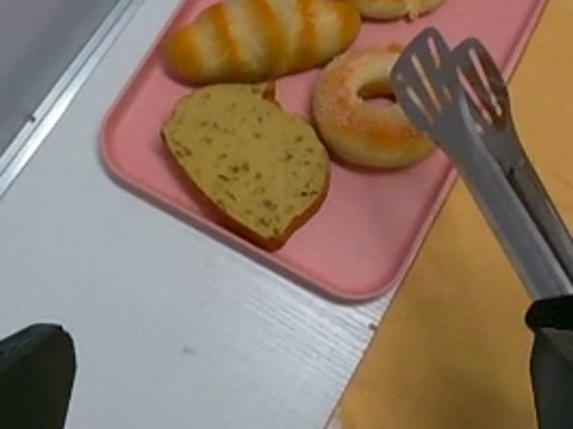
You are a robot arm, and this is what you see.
If someone slid the pink plastic tray at (352, 253) over to the bread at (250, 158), would it travel up or down in the frame?
up
Is the pink plastic tray at (352, 253) to the right of the bread or to the left of it, in the image?
right
With fingers that open to 4 cm, is the bread narrow enough for the gripper to close around it?
no
